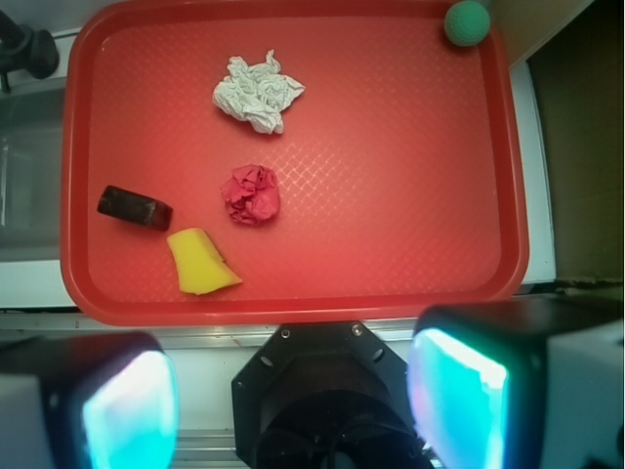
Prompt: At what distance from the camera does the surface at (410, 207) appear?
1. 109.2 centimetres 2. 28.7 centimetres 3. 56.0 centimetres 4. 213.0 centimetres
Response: 2

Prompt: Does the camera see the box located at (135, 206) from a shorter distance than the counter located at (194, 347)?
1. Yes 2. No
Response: 1

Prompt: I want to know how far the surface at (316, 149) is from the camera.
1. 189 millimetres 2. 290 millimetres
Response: 2

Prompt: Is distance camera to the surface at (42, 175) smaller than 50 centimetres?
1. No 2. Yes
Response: 2

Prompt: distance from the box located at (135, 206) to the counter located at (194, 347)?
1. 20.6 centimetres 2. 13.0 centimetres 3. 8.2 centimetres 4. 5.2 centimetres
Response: 2

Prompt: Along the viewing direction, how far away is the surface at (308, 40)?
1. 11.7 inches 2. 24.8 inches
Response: 1

